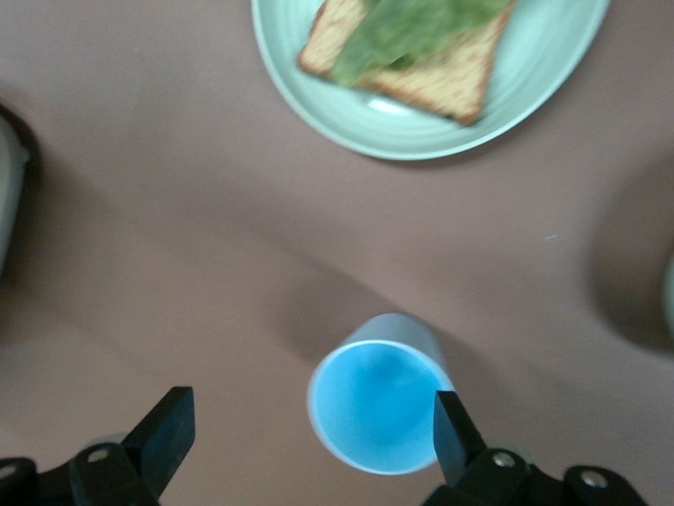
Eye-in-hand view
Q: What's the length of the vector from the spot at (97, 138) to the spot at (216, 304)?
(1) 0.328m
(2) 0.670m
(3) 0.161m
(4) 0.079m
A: 3
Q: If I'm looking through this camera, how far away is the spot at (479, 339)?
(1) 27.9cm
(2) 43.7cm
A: 1
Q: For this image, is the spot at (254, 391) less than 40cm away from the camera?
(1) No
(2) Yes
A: 2
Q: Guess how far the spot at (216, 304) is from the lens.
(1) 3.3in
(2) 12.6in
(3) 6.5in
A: 2
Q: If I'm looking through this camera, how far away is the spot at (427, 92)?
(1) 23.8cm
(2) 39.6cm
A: 1
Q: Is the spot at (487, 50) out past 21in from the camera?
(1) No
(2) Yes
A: 1
